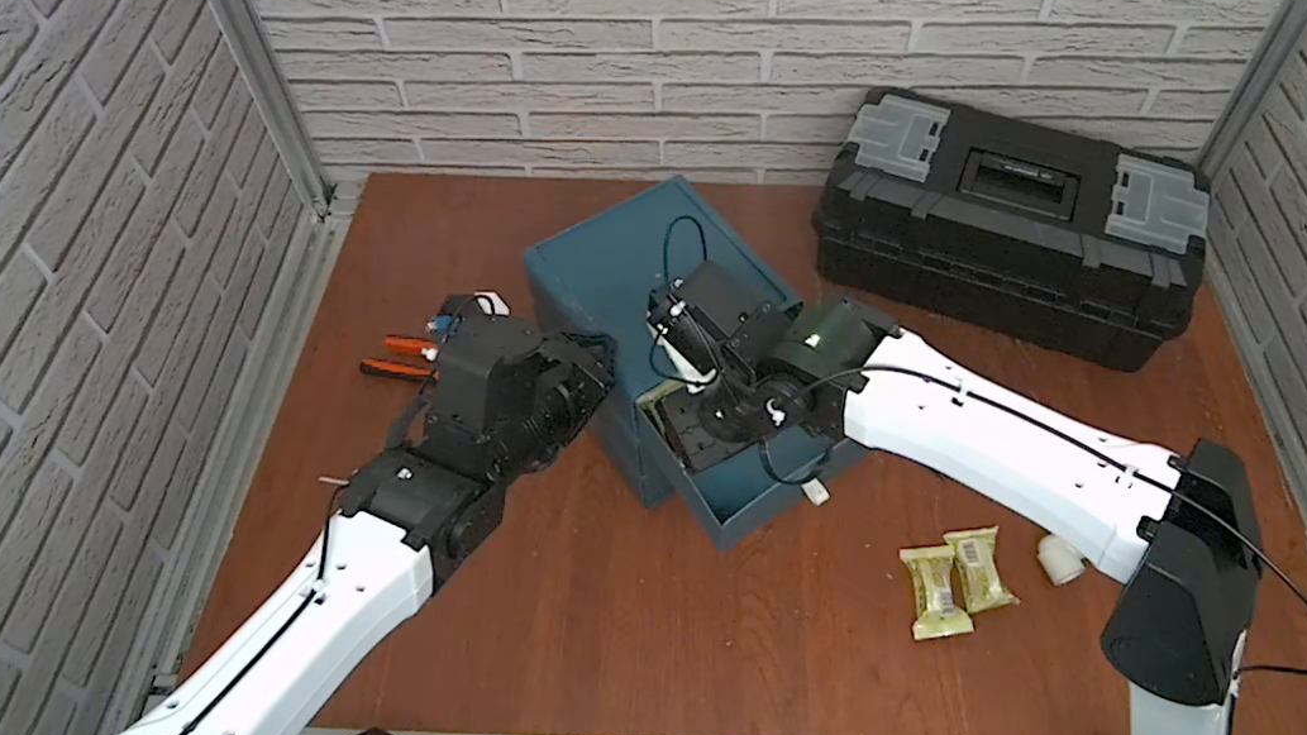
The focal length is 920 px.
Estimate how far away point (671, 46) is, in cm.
109.8
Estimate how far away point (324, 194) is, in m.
1.249
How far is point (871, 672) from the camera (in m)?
0.850
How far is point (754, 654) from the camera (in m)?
0.859
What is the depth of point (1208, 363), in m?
1.072
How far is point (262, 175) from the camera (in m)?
1.142
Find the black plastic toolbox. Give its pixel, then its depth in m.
(1025, 228), 0.970 m
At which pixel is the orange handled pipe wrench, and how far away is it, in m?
(421, 352), 0.589 m
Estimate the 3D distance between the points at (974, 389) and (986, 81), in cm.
70.5
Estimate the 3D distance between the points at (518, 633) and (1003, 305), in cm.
60.3
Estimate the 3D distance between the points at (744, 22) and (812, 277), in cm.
32.0
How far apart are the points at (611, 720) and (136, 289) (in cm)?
60.5
